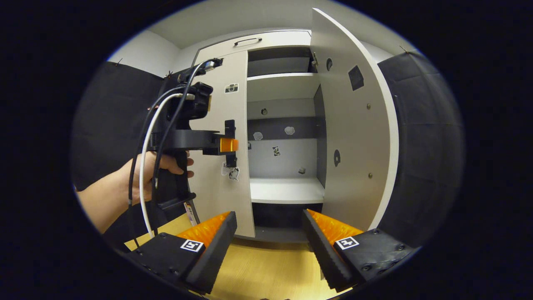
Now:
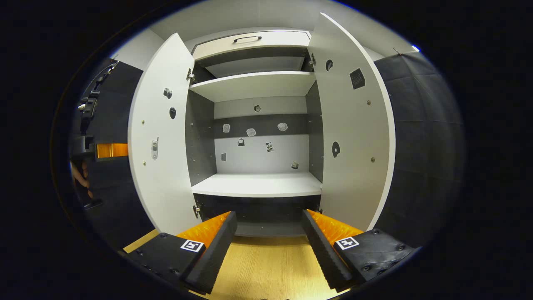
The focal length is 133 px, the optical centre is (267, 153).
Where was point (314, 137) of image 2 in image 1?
[321, 141]
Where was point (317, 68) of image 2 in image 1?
[319, 68]
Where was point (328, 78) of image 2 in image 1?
[329, 78]
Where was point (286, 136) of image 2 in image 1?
[293, 140]
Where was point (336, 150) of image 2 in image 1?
[337, 159]
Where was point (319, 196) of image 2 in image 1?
[320, 205]
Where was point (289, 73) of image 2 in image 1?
[293, 75]
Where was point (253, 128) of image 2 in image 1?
[260, 132]
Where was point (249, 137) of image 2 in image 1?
[256, 141]
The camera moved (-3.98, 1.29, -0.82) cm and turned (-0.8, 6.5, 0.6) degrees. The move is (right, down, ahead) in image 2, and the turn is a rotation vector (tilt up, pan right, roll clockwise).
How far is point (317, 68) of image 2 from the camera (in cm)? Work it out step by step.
Same point in image 1: (319, 68)
Lens distortion: too large to triangulate
Depth by eye ≈ 32.4 cm
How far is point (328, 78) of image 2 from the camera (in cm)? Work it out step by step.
Same point in image 1: (329, 78)
Lens distortion: too large to triangulate
Depth by eye ≈ 27.1 cm
